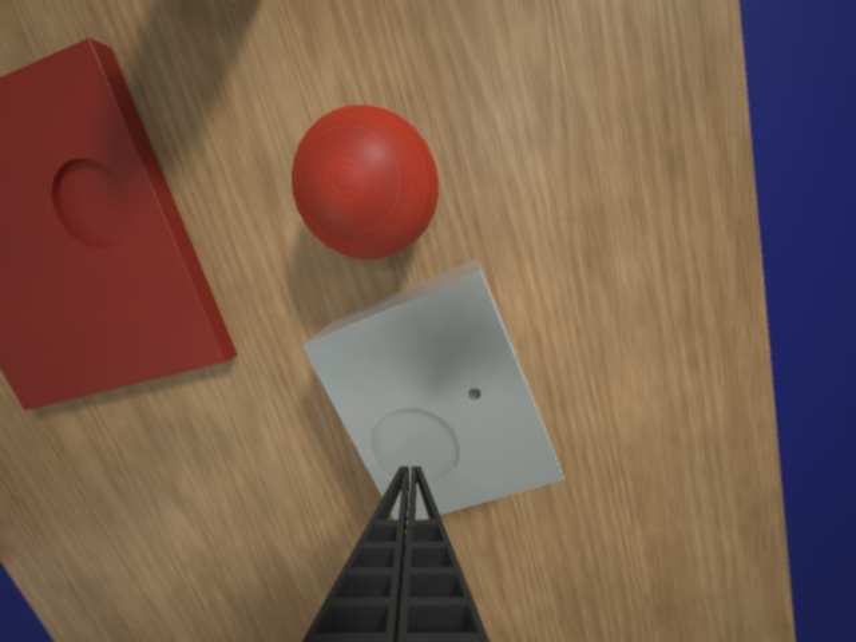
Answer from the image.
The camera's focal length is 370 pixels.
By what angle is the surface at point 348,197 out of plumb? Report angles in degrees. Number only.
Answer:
81
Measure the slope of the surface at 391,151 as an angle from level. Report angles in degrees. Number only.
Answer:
37
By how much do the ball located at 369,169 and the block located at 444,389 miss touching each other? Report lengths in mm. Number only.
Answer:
20
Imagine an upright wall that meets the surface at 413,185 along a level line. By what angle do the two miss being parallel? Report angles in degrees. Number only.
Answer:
40
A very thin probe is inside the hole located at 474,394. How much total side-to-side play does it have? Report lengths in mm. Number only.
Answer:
6
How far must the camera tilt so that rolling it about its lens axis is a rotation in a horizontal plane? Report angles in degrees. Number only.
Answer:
16
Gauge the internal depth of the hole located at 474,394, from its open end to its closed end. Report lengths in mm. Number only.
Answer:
7
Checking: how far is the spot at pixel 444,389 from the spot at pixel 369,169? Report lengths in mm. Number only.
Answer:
99
